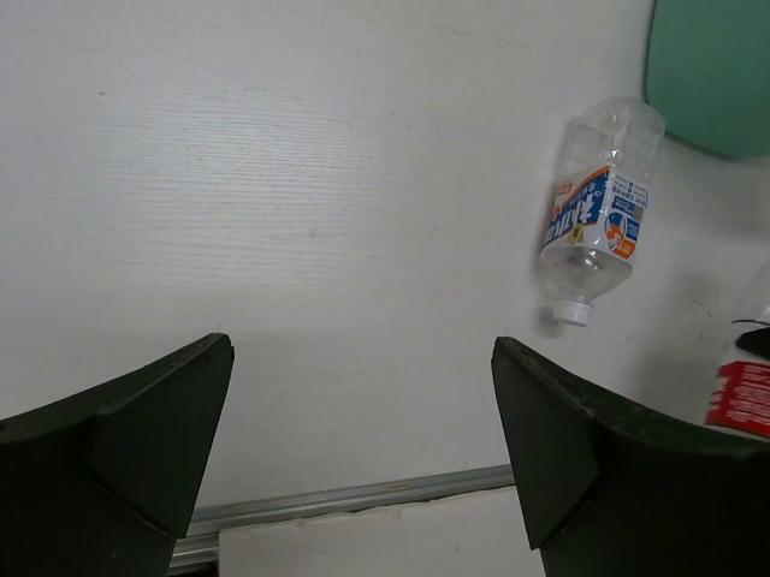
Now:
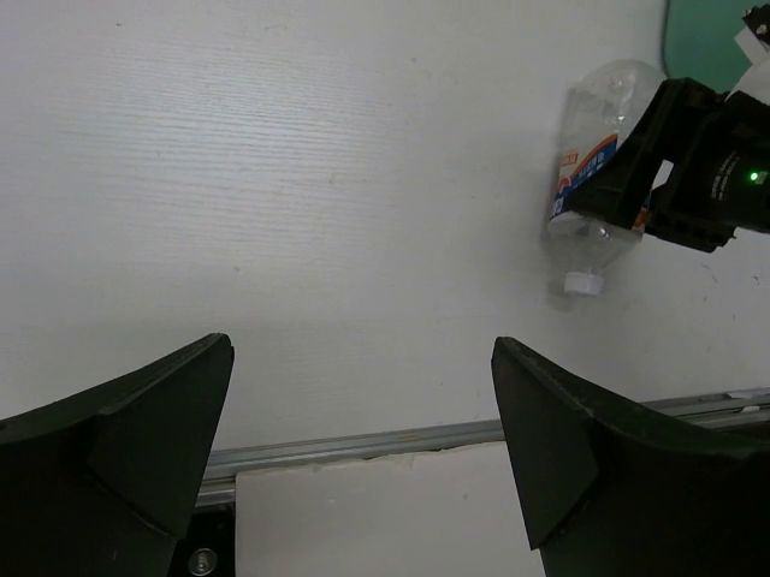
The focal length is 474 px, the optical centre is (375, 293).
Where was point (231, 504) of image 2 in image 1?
[215, 562]
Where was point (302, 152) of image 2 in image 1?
[283, 207]
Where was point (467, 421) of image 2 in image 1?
[457, 469]
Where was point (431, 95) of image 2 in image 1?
[411, 146]
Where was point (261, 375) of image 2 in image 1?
[245, 430]
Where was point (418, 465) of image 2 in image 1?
[406, 517]
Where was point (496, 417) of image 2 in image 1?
[487, 465]
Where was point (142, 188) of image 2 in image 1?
[125, 249]
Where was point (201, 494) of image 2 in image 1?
[184, 552]
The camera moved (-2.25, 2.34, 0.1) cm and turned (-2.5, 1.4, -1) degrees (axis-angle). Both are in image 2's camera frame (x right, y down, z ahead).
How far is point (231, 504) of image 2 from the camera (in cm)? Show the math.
Same point in image 1: (215, 562)
Lens distortion: small
Corrected for the turn = (215, 562) rotated by (2.5, -1.4, 1) degrees = (201, 535)
Disparity in y = 535 − 504 = 31 px
Pixels from centre = 535 − 293 = 242 px
Depth = (focal length × move down − pixels from centre × move ahead) / disparity = (474 × 2.34 − 242 × 0.1) / 31 = (1109.16 − 24.2) / 31 = 1084.96 / 31 = 35.0 cm
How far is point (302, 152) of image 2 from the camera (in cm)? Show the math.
Same point in image 1: (283, 207)
Lens distortion: small
Corrected for the turn = (283, 207) rotated by (2.5, -1.4, 1) degrees = (272, 183)
Disparity in y = 183 − 152 = 31 px
Pixels from centre = 183 − 293 = -110 px
Depth = (focal length × move down − pixels from centre × move ahead) / disparity = (474 × 2.34 − (-110) × 0.1) / 31 = (1109.16 − (-11)) / 31 = 1120.16 / 31 = 36.1 cm
